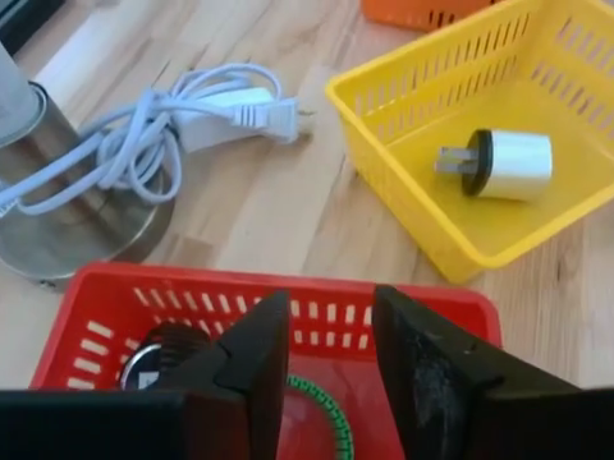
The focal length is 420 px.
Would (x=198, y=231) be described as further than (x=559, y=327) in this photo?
Yes

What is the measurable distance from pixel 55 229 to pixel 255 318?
0.17m

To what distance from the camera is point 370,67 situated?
0.20 m

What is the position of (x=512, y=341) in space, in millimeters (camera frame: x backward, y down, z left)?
(-189, 51, -93)

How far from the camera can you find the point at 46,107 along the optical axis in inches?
6.79

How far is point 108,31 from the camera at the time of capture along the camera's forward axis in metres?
0.32

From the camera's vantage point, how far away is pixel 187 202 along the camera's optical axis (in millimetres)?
236

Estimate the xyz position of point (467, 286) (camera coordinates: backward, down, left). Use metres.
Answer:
(-0.202, 0.028, -0.078)

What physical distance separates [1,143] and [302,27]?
22.1 cm

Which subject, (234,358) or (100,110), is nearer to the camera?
(234,358)

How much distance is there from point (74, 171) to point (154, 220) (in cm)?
4.4

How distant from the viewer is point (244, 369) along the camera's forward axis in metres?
0.06

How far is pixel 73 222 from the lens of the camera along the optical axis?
0.684 feet

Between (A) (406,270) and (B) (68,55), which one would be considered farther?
(B) (68,55)

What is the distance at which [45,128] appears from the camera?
0.566ft

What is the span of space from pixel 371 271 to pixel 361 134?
0.07 metres

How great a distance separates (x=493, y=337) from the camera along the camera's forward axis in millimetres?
135

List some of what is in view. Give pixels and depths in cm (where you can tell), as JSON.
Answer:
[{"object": "white cylindrical plug adapter", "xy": [508, 164], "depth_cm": 20.1}, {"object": "red slotted plastic basket", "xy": [104, 334], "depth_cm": 16.0}, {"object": "green ring", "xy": [321, 399]}]
